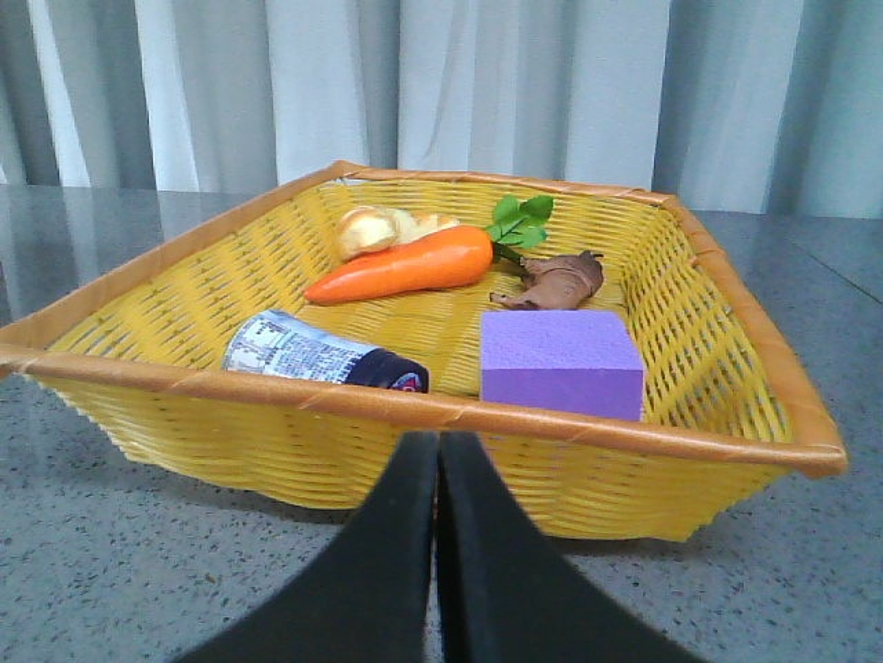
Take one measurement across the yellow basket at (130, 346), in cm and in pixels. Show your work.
Real size: about 28.7 cm
Opposite edges: (51, 305), (810, 385)
Size in the image = sqrt((810 - 51)^2 + (385 - 305)^2) = 763 px
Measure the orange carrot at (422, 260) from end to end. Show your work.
Real size: about 11.8 cm
Opposite edges: (328, 274), (491, 251)
Size in the image = sqrt((491 - 328)^2 + (274 - 251)^2) = 165 px
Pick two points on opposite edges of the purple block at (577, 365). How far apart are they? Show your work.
Real size: about 6.0 cm
Opposite edges: (482, 365), (642, 365)
Size in the image = 642 - 482 = 160 px
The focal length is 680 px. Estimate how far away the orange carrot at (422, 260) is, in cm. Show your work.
Distance from the camera = focal length * real size / size in the image = 680 * 11.8 / 165 = 48.6 cm
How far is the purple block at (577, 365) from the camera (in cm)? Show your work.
Distance from the camera = focal length * real size / size in the image = 680 * 6.0 / 160 = 25.5 cm
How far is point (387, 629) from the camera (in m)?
0.061
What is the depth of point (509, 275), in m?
0.517
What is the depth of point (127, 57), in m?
0.707
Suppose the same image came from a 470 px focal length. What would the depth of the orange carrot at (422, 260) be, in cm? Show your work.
Distance from the camera = focal length * real size / size in the image = 470 * 11.8 / 165 = 33.6 cm
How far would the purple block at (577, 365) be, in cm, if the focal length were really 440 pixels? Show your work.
Distance from the camera = focal length * real size / size in the image = 440 * 6.0 / 160 = 16.5 cm
